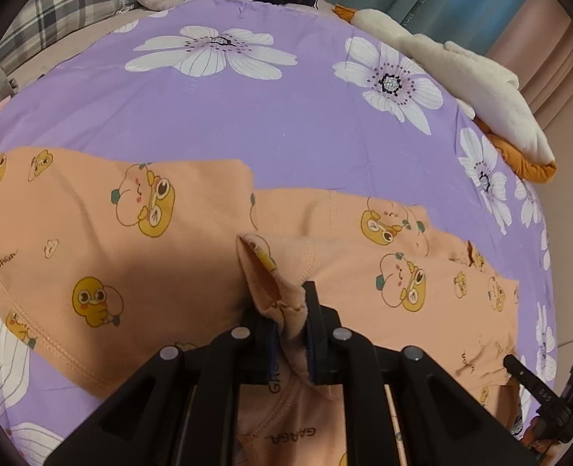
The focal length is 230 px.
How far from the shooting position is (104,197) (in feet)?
0.35

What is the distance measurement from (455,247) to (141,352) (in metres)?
0.27

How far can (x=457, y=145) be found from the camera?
1.203ft

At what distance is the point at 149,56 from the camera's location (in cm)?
18.9

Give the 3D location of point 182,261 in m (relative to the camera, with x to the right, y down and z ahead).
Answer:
(-0.050, 0.014, 0.103)

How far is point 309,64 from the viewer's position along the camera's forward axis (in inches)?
12.17

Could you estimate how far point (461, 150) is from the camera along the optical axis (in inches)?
14.46

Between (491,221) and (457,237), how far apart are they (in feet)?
0.66

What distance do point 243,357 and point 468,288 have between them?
0.22 meters

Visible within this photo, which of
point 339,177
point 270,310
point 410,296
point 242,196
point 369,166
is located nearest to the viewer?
point 270,310

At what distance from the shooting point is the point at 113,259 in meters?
0.09

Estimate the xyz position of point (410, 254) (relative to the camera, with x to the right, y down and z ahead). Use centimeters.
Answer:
(9.9, 1.8, 16.7)

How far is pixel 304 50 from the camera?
1.082ft

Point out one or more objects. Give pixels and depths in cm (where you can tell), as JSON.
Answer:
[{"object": "purple flowered bedspread", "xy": [252, 115], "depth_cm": 19.0}, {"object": "small peach garment", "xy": [146, 225], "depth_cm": 10.8}, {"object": "plaid pillow", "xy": [55, 16]}]

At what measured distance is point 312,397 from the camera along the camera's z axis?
9.4 cm

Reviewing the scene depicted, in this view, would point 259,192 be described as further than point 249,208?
Yes

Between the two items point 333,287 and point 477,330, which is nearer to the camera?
point 333,287

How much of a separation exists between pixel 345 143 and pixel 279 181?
10.2 cm
